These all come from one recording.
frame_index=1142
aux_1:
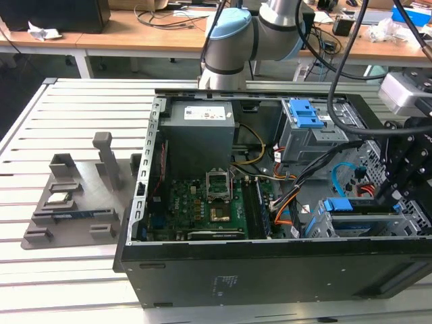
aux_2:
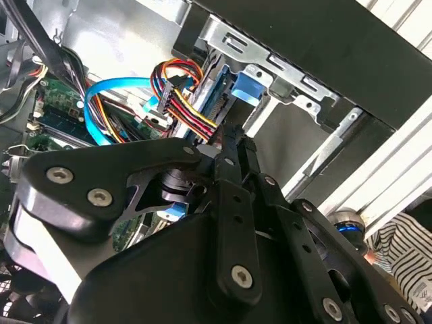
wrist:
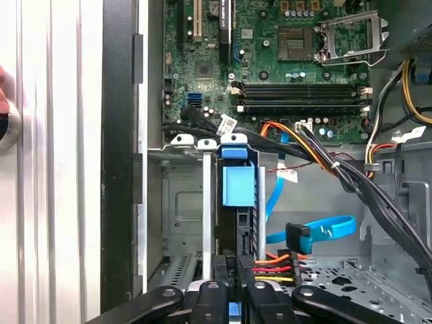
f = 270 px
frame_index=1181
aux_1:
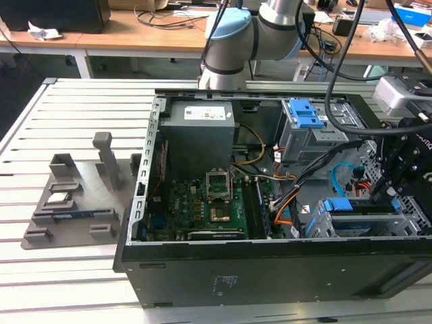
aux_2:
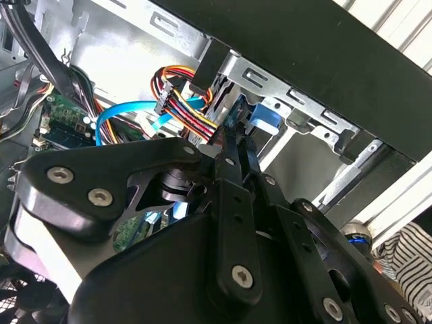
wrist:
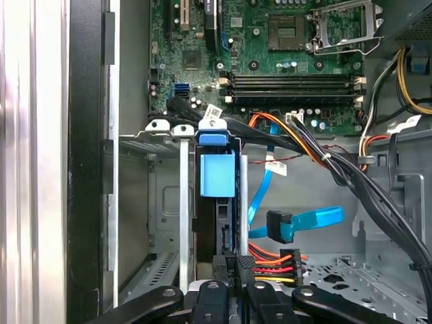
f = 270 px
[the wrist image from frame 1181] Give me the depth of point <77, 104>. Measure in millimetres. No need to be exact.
150 millimeters
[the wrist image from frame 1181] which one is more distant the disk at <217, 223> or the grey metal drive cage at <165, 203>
the grey metal drive cage
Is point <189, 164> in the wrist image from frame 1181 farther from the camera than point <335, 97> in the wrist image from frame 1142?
nope
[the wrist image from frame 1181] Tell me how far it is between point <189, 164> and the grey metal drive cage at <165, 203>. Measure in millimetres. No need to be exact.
160 millimeters
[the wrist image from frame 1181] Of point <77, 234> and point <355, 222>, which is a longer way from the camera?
point <355, 222>
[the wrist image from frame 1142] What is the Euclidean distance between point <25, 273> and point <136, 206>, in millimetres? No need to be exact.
282 millimeters
